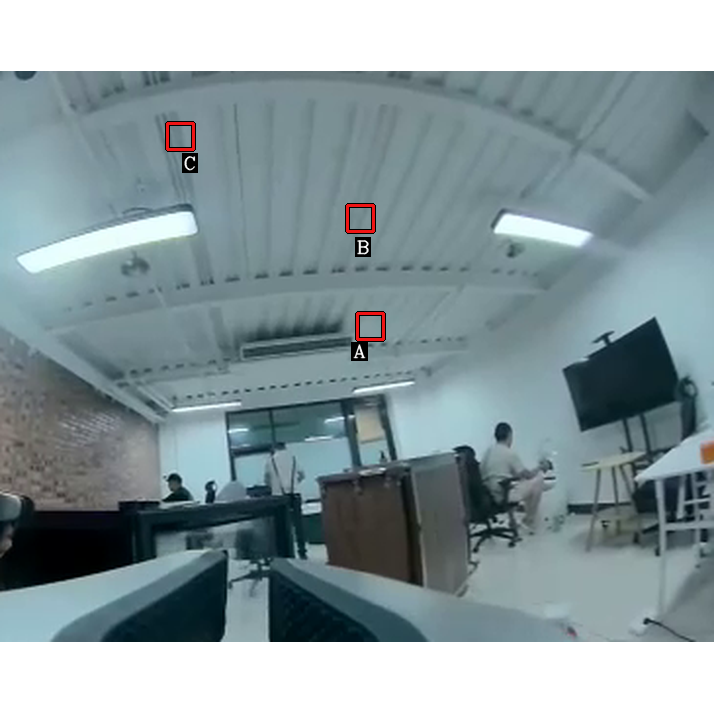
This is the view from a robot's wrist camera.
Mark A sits 4.31 m from the camera.
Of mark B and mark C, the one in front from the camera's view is mark C.
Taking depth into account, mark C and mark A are 3.28 m apart.
